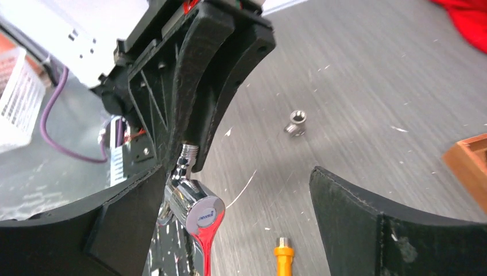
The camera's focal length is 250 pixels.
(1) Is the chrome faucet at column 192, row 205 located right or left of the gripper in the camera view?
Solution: Left
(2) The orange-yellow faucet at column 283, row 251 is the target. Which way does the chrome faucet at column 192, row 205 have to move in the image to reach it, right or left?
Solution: Right
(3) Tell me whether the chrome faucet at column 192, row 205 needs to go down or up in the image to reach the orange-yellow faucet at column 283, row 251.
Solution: Down
